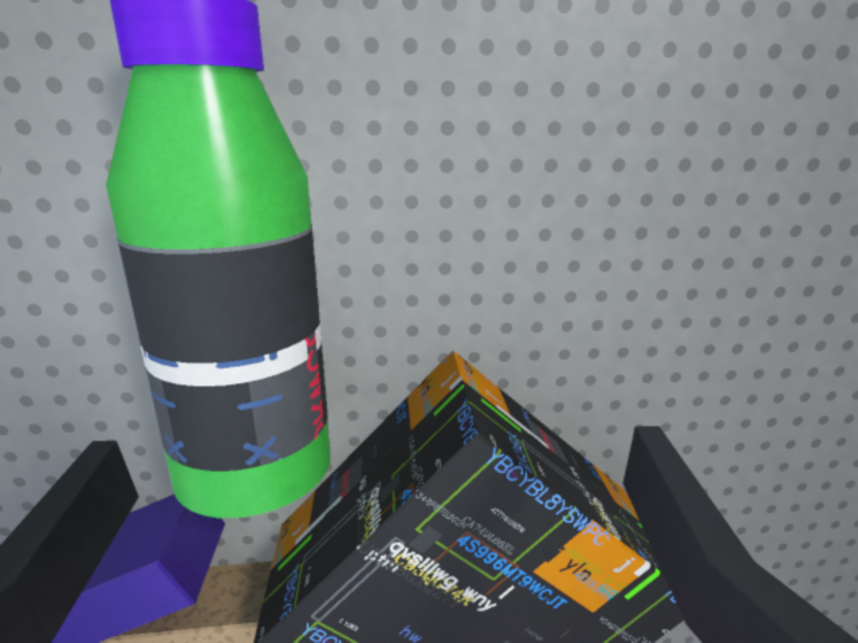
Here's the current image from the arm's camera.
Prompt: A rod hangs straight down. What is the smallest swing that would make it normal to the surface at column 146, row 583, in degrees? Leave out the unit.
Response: 0

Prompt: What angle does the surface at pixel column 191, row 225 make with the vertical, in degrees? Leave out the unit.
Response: 88

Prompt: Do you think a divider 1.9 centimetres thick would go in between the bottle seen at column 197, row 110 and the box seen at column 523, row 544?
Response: No.

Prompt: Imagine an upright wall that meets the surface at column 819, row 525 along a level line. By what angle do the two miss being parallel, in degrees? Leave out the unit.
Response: 90

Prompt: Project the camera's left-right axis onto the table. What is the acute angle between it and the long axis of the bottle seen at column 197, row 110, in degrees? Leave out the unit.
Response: 90

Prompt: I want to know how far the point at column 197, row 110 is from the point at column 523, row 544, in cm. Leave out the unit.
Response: 13.4

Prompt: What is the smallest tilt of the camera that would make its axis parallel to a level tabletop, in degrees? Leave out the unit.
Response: 68

